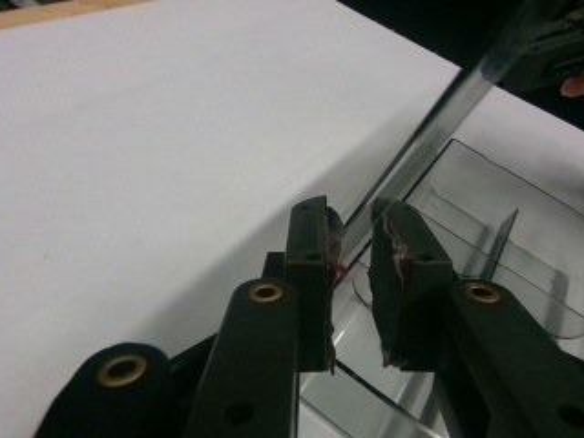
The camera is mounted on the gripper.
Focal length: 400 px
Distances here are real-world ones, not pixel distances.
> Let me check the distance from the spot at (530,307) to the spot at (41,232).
26.9 cm
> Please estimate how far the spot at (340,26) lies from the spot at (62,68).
29.6 cm
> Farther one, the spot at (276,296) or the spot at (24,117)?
the spot at (24,117)
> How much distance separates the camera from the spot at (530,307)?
22.7 cm
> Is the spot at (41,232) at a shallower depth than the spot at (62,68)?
yep
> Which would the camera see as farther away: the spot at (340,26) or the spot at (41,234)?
the spot at (340,26)
